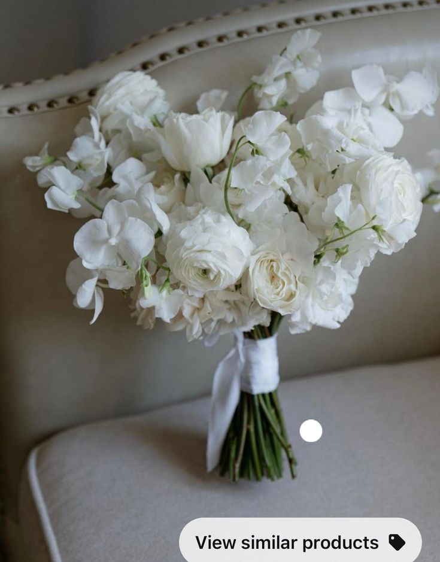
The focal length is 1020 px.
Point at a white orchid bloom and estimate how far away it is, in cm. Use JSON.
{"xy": [114, 239], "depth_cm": 82.5}
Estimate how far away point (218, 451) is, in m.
1.003
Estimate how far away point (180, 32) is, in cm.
104.6
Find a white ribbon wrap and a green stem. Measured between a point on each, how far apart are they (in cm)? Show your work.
White ribbon wrap: pixel (236, 378), depth ≈ 98.5 cm
Green stem: pixel (241, 441), depth ≈ 96.8 cm
Gap across the image ≈ 5.9 cm
Depth gap = 98.5 - 96.8 = 1.7 cm
Straight-line distance = √(gap across the image² + depth gap²) = √(5.9² + 1.7²) = 6.1 cm
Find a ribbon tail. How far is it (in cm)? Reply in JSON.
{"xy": [223, 403], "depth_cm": 99.0}
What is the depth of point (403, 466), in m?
1.005
